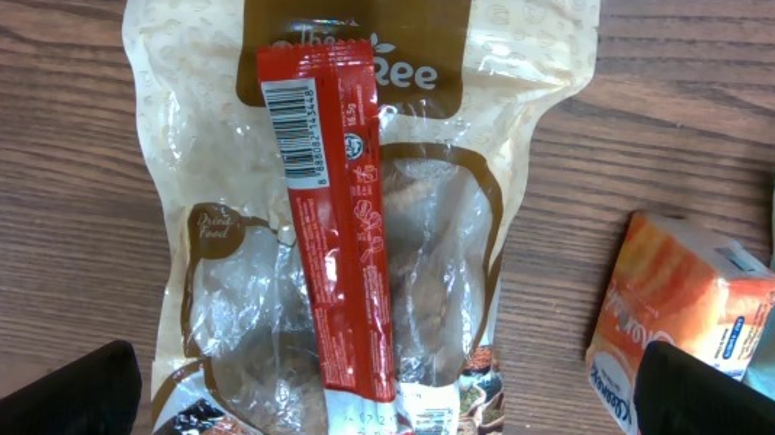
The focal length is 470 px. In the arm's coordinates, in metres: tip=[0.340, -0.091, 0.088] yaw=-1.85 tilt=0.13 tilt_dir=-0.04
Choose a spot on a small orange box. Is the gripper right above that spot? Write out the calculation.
Small orange box: at (694, 293)
Spot straight below the gripper: (382, 248)
Offset right in the image ≈ 0.095 m
Offset up in the image ≈ -0.009 m
Image right, in the arm's axes = (cos(yaw), sin(yaw)) = (cos(-1.85), sin(-1.85)) = (-0.276, -0.961)
Image up, in the arm's axes = (-sin(yaw), cos(yaw)) = (0.961, -0.276)
Move = offset right × image right + offset up × image up = 0.095 × (-0.276, -0.961) + (-0.009) × (0.961, -0.276) = (-0.035, -0.089) m
New position = tip + move = (0.340, -0.091) + (-0.035, -0.089) = (0.305, -0.180) m
Distance to move = √((-0.035)² + (-0.089)²) = 0.096 m
Lined up (within 0.02 m)? 0.096 ≥ 0.02, so no
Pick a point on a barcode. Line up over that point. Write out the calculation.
Barcode: at (292, 103)
Spot straight below the gripper: (382, 248)
Offset right in the image ≈ -0.027 m
Offset up in the image ≈ 0.045 m
Image right, in the arm's axes = (cos(yaw), sin(yaw)) = (cos(-1.85), sin(-1.85)) = (-0.276, -0.961)
Image up, in the arm's axes = (-sin(yaw), cos(yaw)) = (0.961, -0.276)
Move = offset right × image right + offset up × image up = -0.027 × (-0.276, -0.961) + 0.045 × (0.961, -0.276) = (0.051, 0.014) m
New position = tip + move = (0.340, -0.091) + (0.051, 0.014) = (0.391, -0.077) m
Distance to move = √(0.051² + 0.014²) = 0.053 m
Lined up to begin with (within 0.02 m)? 0.053 ≥ 0.02, so no
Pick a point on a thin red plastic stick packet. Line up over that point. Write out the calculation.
Thin red plastic stick packet: at (314, 77)
Spot straight below the gripper: (382, 248)
Offset right in the image ≈ -0.020 m
Offset up in the image ≈ 0.052 m
Image right, in the arm's axes = (cos(yaw), sin(yaw)) = (cos(-1.85), sin(-1.85)) = (-0.276, -0.961)
Image up, in the arm's axes = (-sin(yaw), cos(yaw)) = (0.961, -0.276)
Move = offset right × image right + offset up × image up = -0.020 × (-0.276, -0.961) + 0.052 × (0.961, -0.276) = (0.055, 0.005) m
New position = tip + move = (0.340, -0.091) + (0.055, 0.005) = (0.395, -0.086) m
Distance to move = √(0.055² + 0.005²) = 0.055 m
Lined up to begin with (within 0.02 m)? 0.055 ≥ 0.02, so no
